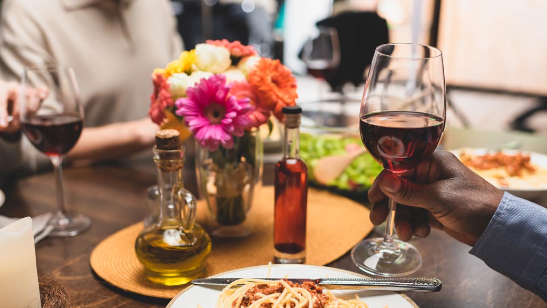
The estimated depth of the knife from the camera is 86 cm.
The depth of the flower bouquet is 98 cm.
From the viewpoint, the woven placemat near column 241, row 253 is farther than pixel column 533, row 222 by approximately 15 cm.
